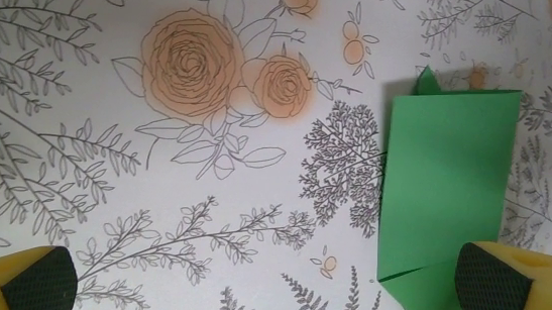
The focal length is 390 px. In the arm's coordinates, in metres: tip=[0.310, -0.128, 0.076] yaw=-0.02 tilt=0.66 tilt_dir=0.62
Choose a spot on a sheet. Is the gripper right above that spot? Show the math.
Sheet: at (450, 169)
Going straight down, the gripper lands at: (175, 201)
Offset right in the image ~ 0.160 m
Offset up in the image ~ -0.007 m, after correcting for the viewing angle (in raw pixels, the point is above the landing spot)
Image right, in the arm's axes = (cos(yaw), sin(yaw)) = (cos(-0.02), sin(-0.02)) = (1.000, -0.020)
Image up, in the arm's axes = (-sin(yaw), cos(yaw)) = (0.020, 1.000)
Move = offset right * image right + offset up * image up = 0.160 * (1.000, -0.020) + (-0.007) * (0.020, 1.000) = (0.160, -0.010) m
Target = tip + move = (0.310, -0.128) + (0.160, -0.010) = (0.470, -0.138) m
Distance to move = sqrt(0.160**2 + (-0.010)**2) = 0.160 m
Lined up (within 0.02 m)? 0.160 >= 0.02, so no
